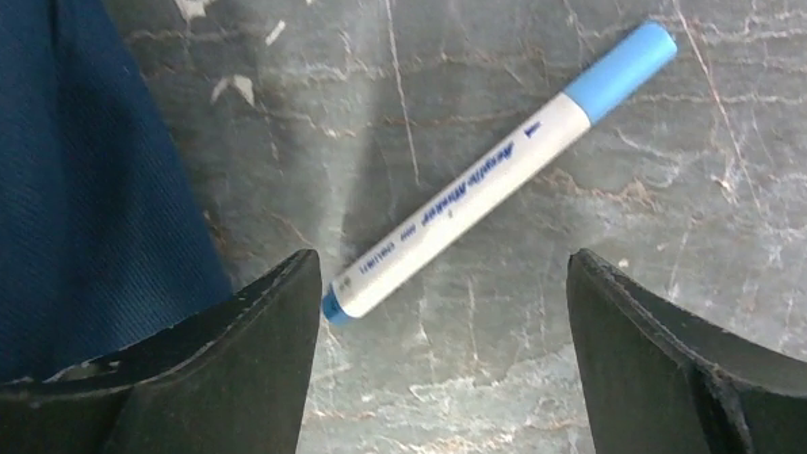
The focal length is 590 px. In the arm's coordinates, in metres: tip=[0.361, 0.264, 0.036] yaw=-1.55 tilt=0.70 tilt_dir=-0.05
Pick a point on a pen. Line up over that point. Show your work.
Pen: pixel (642, 53)
Where the gripper would land: (441, 239)
Offset right in the image ≈ 0.055 m
Offset up in the image ≈ 0.052 m
Image right, in the arm's axes = (cos(yaw), sin(yaw)) = (cos(-1.55), sin(-1.55)) = (0.021, -1.000)
Image up, in the arm's axes = (-sin(yaw), cos(yaw)) = (1.000, 0.021)
Move = offset right · image right + offset up · image up = 0.055 · (0.021, -1.000) + 0.052 · (1.000, 0.021) = (0.053, -0.054) m
Target = tip + move = (0.361, 0.264) + (0.053, -0.054) = (0.414, 0.210) m
Length of the move = √(0.053² + (-0.054)²) = 0.076 m
Lined up before the move (within 0.02 m)? 0.076 ≥ 0.02, so no
